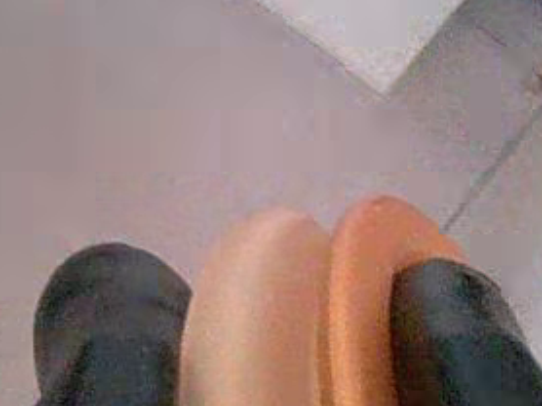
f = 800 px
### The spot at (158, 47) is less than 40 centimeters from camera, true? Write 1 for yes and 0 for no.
0

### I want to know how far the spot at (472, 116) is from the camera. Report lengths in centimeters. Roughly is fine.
66 centimeters

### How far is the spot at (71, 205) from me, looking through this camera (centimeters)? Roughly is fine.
69 centimeters

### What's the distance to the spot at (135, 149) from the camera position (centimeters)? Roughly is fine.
68 centimeters

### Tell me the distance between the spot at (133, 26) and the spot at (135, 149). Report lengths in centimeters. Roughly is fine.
10 centimeters

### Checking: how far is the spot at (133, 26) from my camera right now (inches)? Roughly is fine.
27 inches

